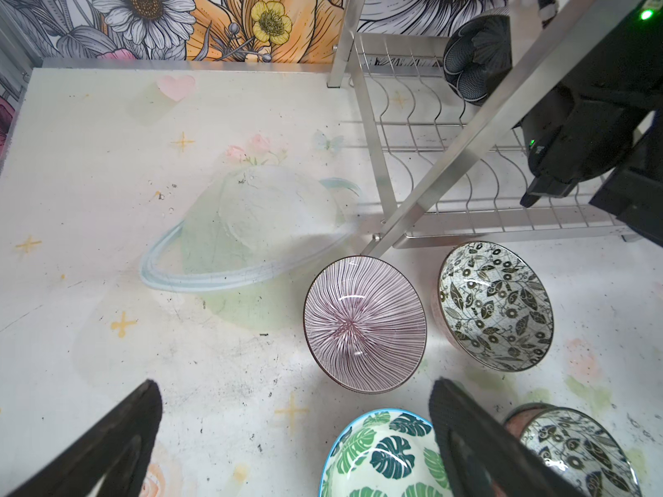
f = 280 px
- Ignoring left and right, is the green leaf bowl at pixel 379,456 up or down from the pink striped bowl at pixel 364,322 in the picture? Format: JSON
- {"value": "down"}
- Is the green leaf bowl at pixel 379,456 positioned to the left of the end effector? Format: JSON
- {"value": false}
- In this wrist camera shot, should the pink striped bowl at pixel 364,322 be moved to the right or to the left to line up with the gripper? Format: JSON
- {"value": "left"}
